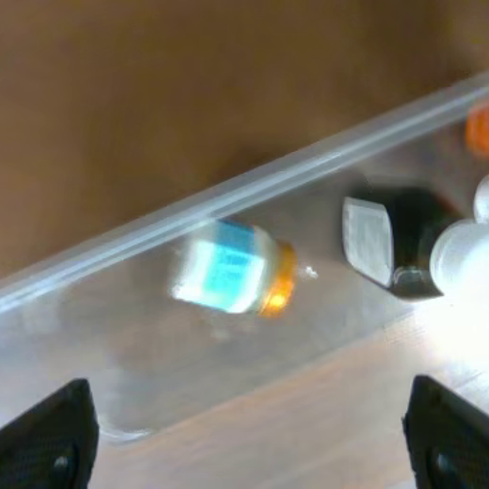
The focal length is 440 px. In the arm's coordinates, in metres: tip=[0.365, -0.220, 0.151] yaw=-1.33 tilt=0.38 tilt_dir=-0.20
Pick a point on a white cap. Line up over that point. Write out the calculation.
White cap: at (485, 262)
Going straight down, the gripper lands at: (211, 287)
Gap right in the picture: about 0.089 m
Gap up in the picture: about 0.021 m
Picture right, in the arm's axes = (cos(yaw), sin(yaw)) = (cos(-1.33), sin(-1.33)) = (0.238, -0.971)
Picture up, in the arm's axes = (-sin(yaw), cos(yaw)) = (0.971, 0.238)
Move = gap right * picture right + gap up * picture up = 0.089 * (0.238, -0.971) + 0.021 * (0.971, 0.238) = (0.042, -0.081) m
Target = tip + move = (0.365, -0.220) + (0.042, -0.081) = (0.407, -0.301) m
Length of the move = sqrt(0.042^2 + (-0.081)^2) = 0.091 m
Lined up before the move (within 0.02 m)? 0.091 >= 0.02, so no
